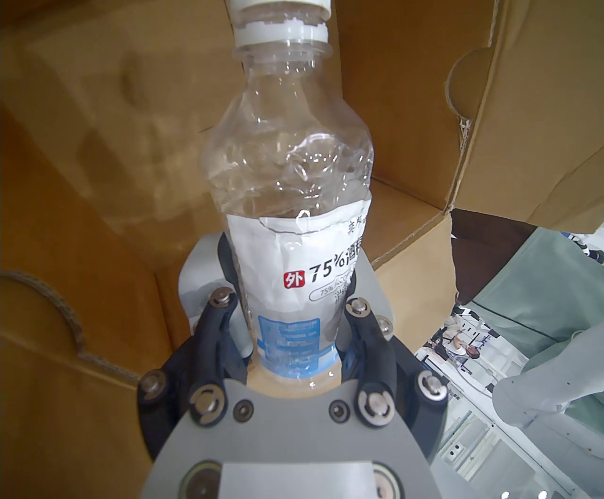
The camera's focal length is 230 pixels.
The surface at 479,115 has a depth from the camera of 0.15 metres.
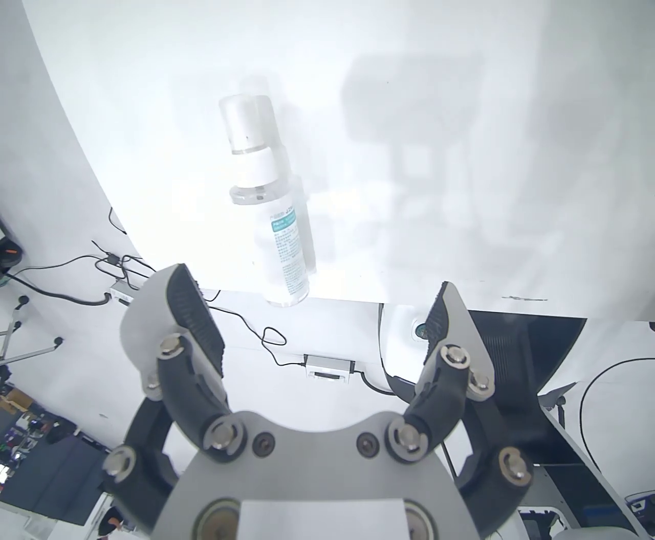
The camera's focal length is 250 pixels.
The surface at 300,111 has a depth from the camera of 0.14 metres.
